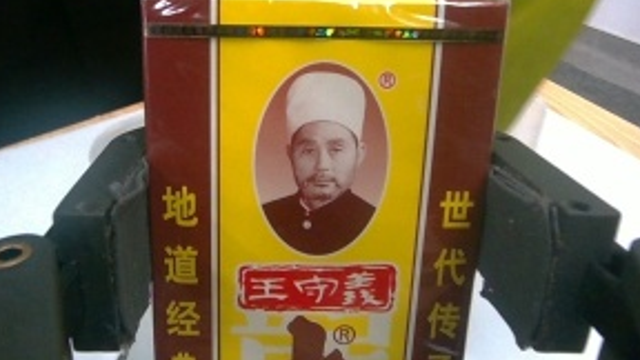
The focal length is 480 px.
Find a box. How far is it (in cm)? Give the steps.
Position in the image: (321, 92)
Endpoints: (150, 194), (483, 194)
Apparent size = 483 - 150 = 333 px
Real size ≈ 5.7 cm
Depth = focal length * real size / apparent size = 480 * 5.7 / 333 = 8.2 cm
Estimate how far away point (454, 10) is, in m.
0.076
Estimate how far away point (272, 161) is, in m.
0.081
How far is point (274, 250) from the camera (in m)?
0.084
